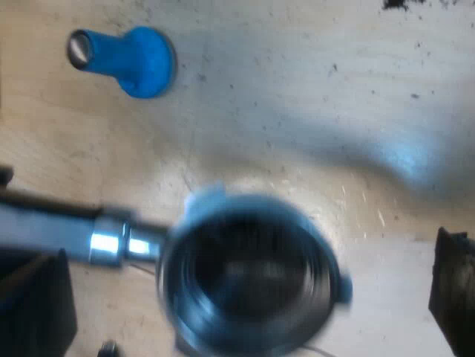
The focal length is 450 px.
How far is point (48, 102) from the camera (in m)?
0.40
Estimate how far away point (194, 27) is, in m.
0.33
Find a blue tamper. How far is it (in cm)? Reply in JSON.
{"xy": [137, 59], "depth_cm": 32.4}
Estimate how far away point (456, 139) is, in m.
0.27
